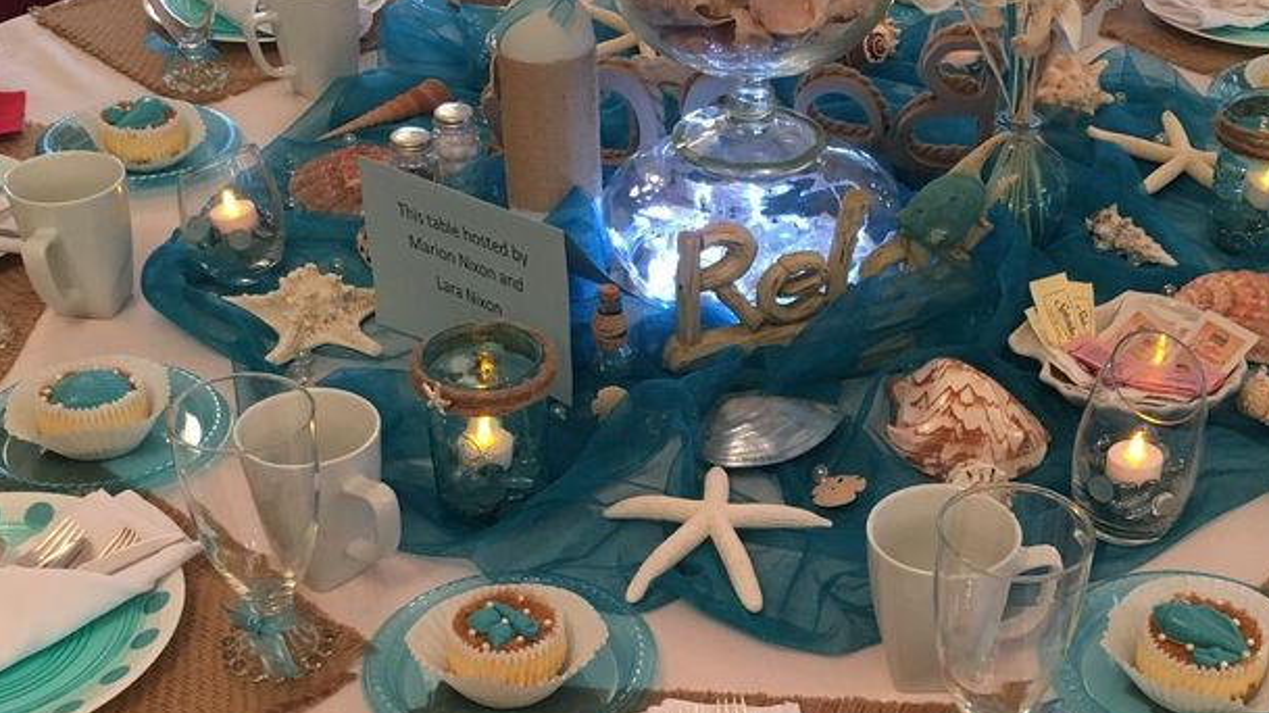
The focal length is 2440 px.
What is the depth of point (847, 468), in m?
1.685
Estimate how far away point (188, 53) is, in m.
2.198
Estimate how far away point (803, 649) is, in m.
1.537
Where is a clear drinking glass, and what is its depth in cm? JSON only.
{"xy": [1007, 626], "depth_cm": 137.3}
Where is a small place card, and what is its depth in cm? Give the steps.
Location: (463, 263)
Opposite edges: (363, 201), (567, 324)
Size in pixels = √((567 - 363)² + (324 - 201)²) = 238 px
True size ≈ 16.5 cm
Depth = focal length · true size / size in pixels = 2440 · 16.5 / 238 = 169.2 cm
